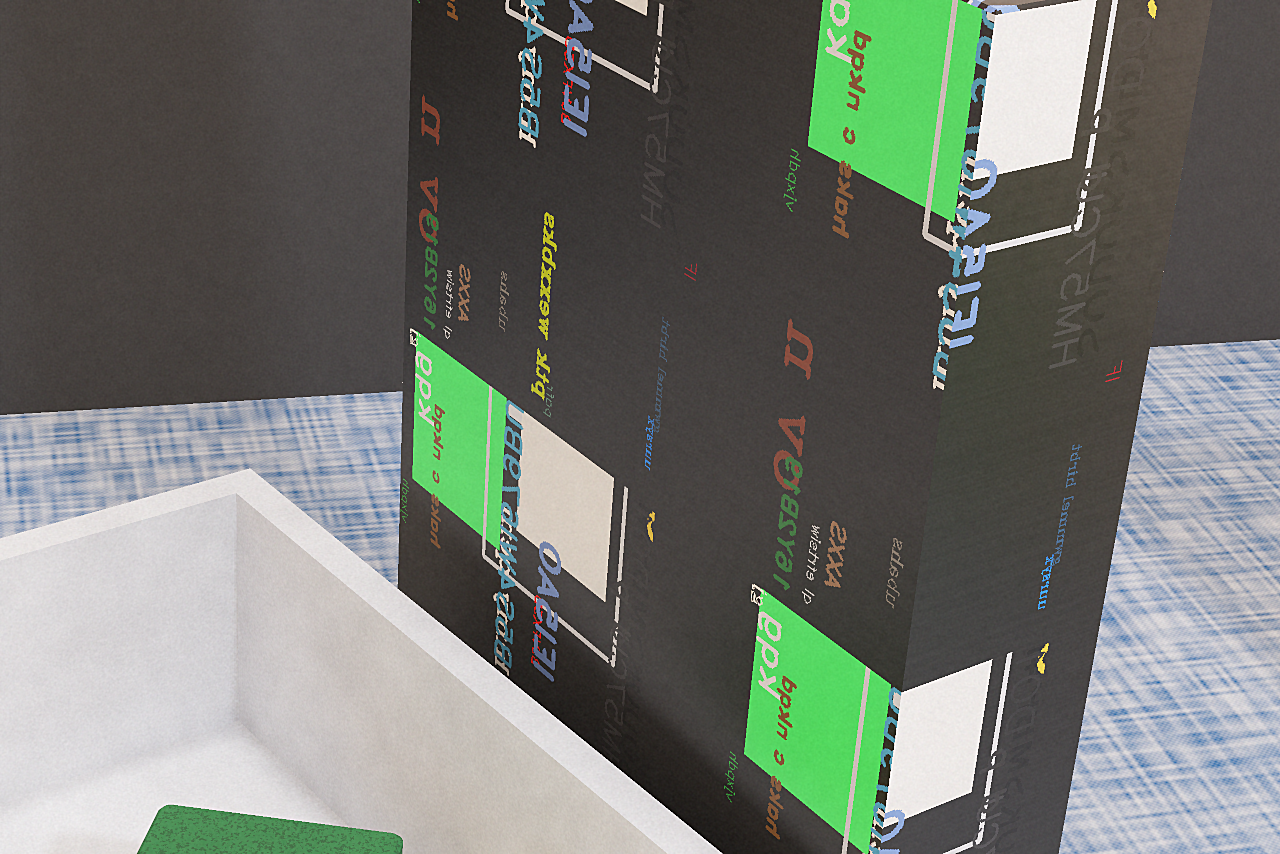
Measure how far the surface at (428, 505) and the surface at (193, 26) are from each other. -> Estimated: 24.4cm.
Is the surface at (816, 711) or is the surface at (316, 517) the farther one from the camera? -> The surface at (316, 517) is deeper.
So how far away from us is the surface at (1111, 480) in this picture? -> About 48.4cm.
How far apart, point to point, are the surface at (1111, 480) and the surface at (1203, 298)? -> Around 47.6cm, point to point.
What's the length of the vector from the surface at (316, 517) to the surface at (816, 711)? -> That's roughly 32.1cm.
What's the depth to the surface at (1056, 307)? -> It's 45.2cm away.
